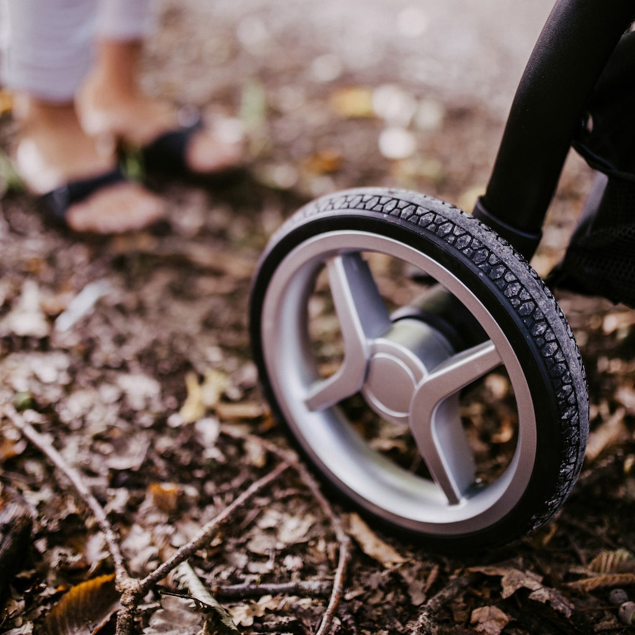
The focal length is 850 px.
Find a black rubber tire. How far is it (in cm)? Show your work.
Pixel: (499, 299)
Edges: (346, 190), (570, 490)
Span in pixels = √((570 − 346)² + (490 − 190)²) = 374 px
Real span ≈ 20.8 cm
Depth = focal length × real span / span in pixels = 850 × 20.8 / 374 = 47.3 cm
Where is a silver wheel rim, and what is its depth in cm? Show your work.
Pixel: (390, 388)
Edges: (291, 250), (490, 525)
Span in pixels = √((490 − 291)² + (525 − 250)²) = 339 px
Real span ≈ 21.5 cm
Depth = focal length × real span / span in pixels = 850 × 21.5 / 339 = 53.9 cm
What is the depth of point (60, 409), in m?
0.63
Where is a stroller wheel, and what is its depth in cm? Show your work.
Pixel: (420, 368)
Edges: (296, 213), (545, 521)
Span in pixels = √((545 − 296)² + (521 − 213)²) = 396 px
Real span ≈ 24.7 cm
Depth = focal length × real span / span in pixels = 850 × 24.7 / 396 = 53.0 cm
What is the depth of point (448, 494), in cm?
53.2
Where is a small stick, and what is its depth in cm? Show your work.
Pixel: (76, 485)
Edges: (6, 405), (128, 578)
Span in pixels = √((128 − 6)² + (578 − 405)²) = 212 px
Real span ≈ 14.3 cm
Depth = focal length × real span / span in pixels = 850 × 14.3 / 212 = 57.3 cm
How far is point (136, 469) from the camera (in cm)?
60.3
